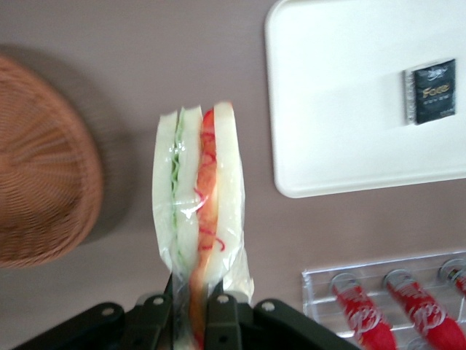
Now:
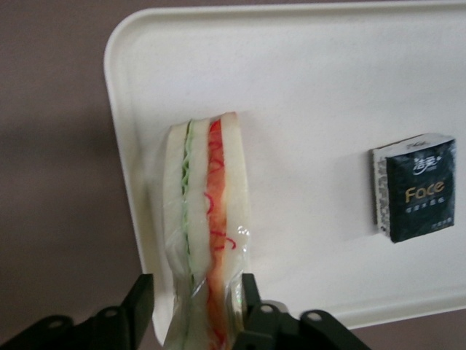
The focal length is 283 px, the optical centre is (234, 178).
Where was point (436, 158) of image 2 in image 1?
[442, 70]
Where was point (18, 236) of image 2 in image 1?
hidden
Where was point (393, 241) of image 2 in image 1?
[416, 124]
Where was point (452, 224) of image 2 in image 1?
[454, 113]
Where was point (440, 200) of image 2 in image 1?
[445, 97]
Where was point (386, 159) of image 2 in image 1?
[412, 72]
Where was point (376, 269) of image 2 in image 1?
[406, 149]
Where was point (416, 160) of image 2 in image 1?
[429, 71]
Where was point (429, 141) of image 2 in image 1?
[439, 61]
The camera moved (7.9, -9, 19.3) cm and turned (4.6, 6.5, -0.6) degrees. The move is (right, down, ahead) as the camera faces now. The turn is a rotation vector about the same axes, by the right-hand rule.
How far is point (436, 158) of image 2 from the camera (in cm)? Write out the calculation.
Match in image 1: (442, 70)
Lens distortion: small
Without the rotation = (442, 70) rotated by (-4.6, -6.5, 0.6) degrees = (393, 104)
Disparity in y = 104 - 158 = -54 px
Pixels from centre = 104 - 178 = -74 px
Depth = (focal length * move down - pixels from centre * move ahead) / disparity = (283 * (-9) - (-74) * 19.3) / (-54) = (-2547 - (-1428.2)) / (-54) = -1118.8 / (-54) = 20.7 cm
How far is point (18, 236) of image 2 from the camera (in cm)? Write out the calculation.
Match in image 1: hidden, so can't triangulate
Estimated depth ≈ 20.4 cm
